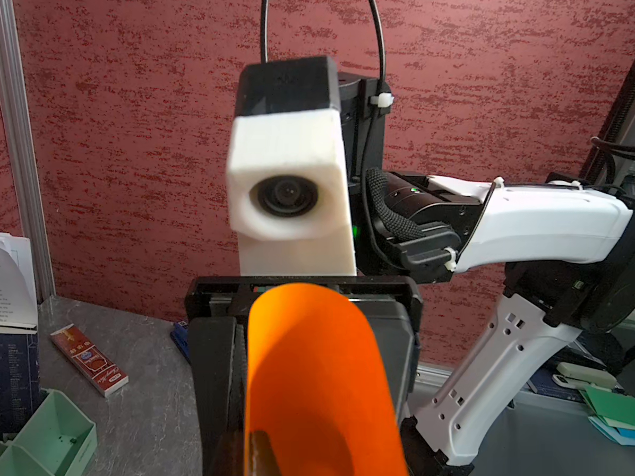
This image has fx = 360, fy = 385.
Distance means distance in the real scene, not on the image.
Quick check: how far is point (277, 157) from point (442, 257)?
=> around 0.184 metres
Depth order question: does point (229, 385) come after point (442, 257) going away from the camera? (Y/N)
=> N
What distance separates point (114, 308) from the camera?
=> around 0.777 metres
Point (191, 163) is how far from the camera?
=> around 0.658 metres
